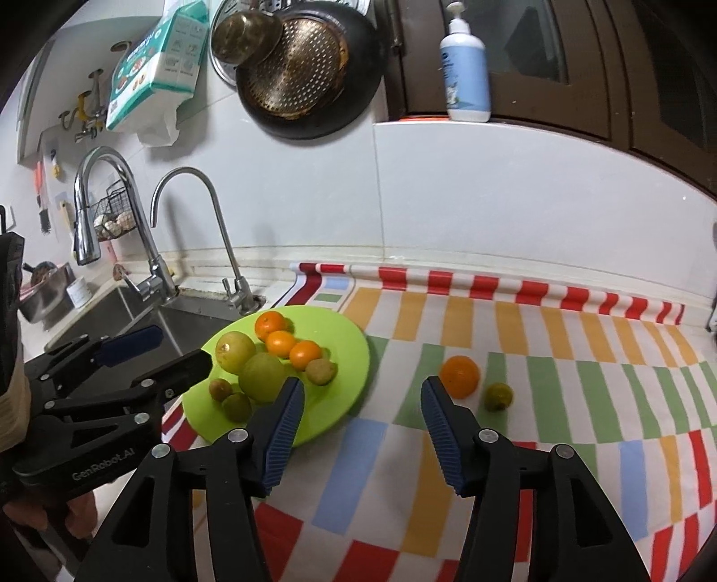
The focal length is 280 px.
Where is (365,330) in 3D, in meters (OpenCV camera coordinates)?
(0.004, 0.029, 0.350)

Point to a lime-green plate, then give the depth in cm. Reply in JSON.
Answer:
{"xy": [340, 358], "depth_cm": 29.6}

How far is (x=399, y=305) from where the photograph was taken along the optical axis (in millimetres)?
390

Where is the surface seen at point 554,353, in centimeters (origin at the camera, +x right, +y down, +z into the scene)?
(23.2, 5.5, 27.2)

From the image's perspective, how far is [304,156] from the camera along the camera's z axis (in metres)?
0.36

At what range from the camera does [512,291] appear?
13.84 inches

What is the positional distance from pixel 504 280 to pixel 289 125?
369mm

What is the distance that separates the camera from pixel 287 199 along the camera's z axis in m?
0.42

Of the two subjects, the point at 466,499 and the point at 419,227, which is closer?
the point at 466,499

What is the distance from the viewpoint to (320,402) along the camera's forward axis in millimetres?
250

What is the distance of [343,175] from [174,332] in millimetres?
406

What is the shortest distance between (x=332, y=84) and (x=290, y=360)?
0.33 m

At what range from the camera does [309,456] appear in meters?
0.21

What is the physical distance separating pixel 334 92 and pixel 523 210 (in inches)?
11.33

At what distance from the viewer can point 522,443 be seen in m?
0.19

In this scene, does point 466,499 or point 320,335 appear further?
point 320,335

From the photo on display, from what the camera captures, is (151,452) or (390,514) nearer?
(151,452)

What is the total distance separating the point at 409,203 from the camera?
361 millimetres

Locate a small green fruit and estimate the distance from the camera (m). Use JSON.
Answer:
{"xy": [497, 396], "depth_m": 0.219}
